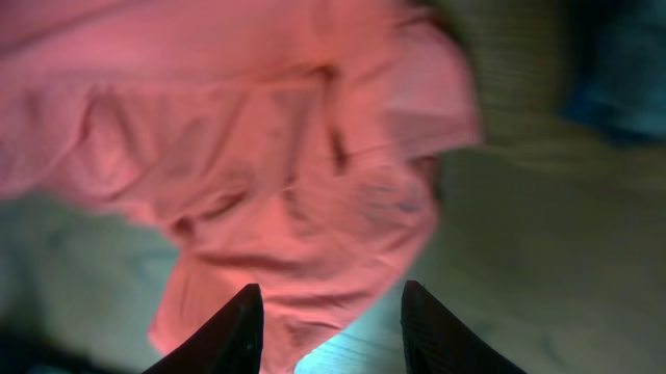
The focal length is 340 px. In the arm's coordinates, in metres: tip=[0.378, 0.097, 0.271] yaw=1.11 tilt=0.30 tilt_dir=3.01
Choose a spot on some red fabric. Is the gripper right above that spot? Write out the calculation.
Red fabric: at (232, 119)
Where the gripper would land: (356, 179)
Error right in the image ≈ -0.140 m
Error up in the image ≈ 0.064 m
Image right, in the arm's axes = (cos(yaw), sin(yaw)) = (cos(1.11), sin(1.11)) = (0.445, 0.896)
Image up, in the arm's axes = (-sin(yaw), cos(yaw)) = (-0.896, 0.445)
Move = error right × image right + error up × image up = -0.140 × (0.445, 0.896) + 0.064 × (-0.896, 0.445) = (-0.120, -0.097) m
Target = tip + move = (0.378, 0.097) + (-0.120, -0.097) = (0.258, 0.000) m
Distance to move = √((-0.120)² + (-0.097)²) = 0.154 m
Lined up (within 0.02 m)? 0.154 ≥ 0.02, so no
